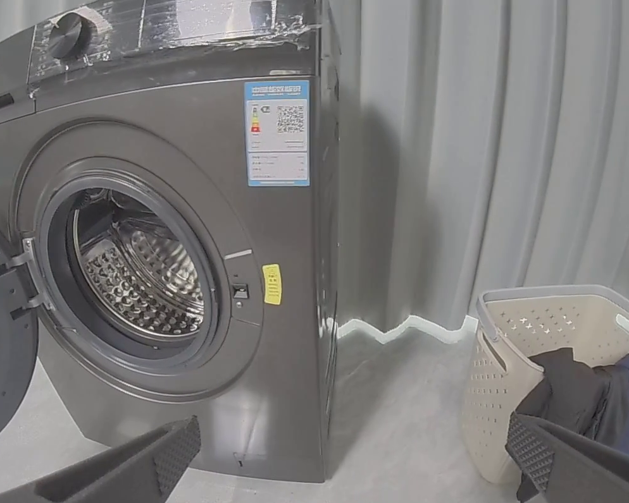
The 3D distance between the drum at <140, 264> and the point at <258, 454> comes to 52.4 centimetres.
Behind the point at <128, 424>, at a greater camera distance, sits the point at <452, 33>, by 16.1 centimetres.
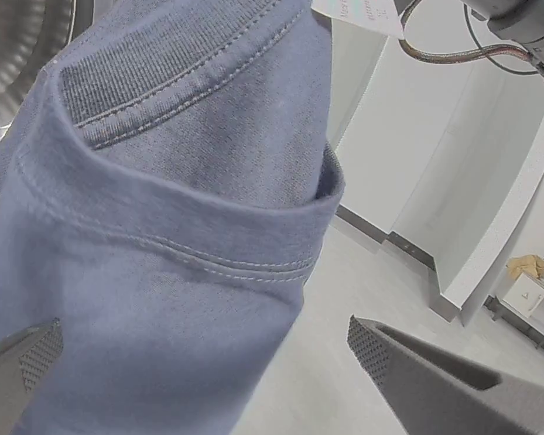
The 3D distance between the point at <395, 204> and the point at <13, 55> comes to 248.9 centimetres.
Behind the point at <250, 425>, at a greater camera distance, sits the point at <364, 40>, by 128.8 centimetres.
